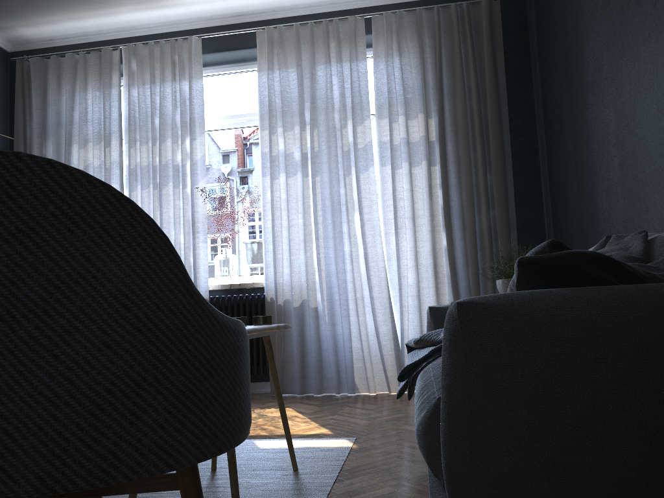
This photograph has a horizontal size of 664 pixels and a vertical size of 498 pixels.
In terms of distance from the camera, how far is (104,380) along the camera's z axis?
80 cm

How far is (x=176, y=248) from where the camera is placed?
14.2 ft

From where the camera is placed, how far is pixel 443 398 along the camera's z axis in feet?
3.07

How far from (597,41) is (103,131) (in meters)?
3.62

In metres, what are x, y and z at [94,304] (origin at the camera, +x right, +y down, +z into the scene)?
(-0.33, 0.06, 0.79)

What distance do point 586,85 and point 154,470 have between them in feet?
9.73

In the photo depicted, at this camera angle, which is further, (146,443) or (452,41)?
(452,41)

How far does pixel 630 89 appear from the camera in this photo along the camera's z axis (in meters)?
2.43

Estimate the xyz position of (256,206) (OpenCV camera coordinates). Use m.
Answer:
(-0.62, -0.42, 4.72)

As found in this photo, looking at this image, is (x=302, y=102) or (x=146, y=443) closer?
(x=146, y=443)

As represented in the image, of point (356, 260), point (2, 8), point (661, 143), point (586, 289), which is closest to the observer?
point (586, 289)

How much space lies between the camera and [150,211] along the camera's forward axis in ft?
14.6

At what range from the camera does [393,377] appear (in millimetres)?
3971

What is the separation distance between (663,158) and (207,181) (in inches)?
138

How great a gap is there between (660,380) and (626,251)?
731mm

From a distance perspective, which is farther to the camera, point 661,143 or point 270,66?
point 270,66

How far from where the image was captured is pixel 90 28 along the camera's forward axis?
4736 mm

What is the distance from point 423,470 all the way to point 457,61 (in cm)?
306

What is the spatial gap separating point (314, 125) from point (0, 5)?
254cm

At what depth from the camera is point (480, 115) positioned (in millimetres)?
4072

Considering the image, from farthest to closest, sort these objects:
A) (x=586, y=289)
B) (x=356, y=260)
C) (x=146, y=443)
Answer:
(x=356, y=260)
(x=586, y=289)
(x=146, y=443)

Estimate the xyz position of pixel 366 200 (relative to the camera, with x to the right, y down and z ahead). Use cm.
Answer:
(25, -42, 414)

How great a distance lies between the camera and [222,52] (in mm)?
4668
